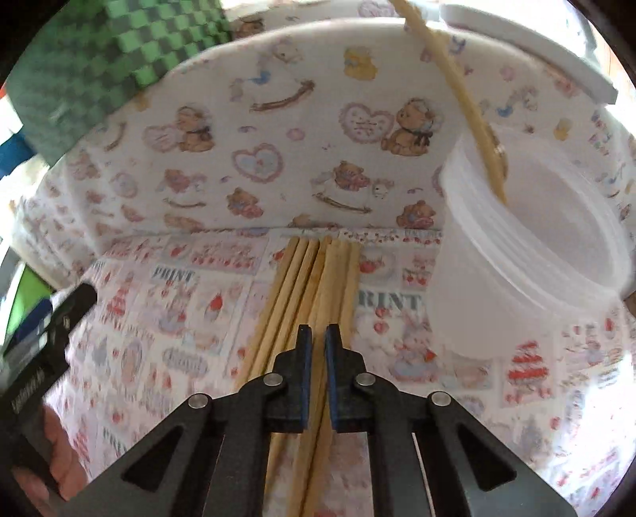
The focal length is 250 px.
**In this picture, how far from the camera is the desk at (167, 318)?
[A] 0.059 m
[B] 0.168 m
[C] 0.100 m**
B

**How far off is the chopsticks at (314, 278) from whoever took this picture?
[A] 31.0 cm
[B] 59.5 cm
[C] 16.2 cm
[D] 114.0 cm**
C

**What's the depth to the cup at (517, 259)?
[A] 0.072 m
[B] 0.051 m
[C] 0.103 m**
B

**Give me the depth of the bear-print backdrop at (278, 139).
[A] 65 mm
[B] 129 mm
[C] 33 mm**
B

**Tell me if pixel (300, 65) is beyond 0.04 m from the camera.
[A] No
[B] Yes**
B

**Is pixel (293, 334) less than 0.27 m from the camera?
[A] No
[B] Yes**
B

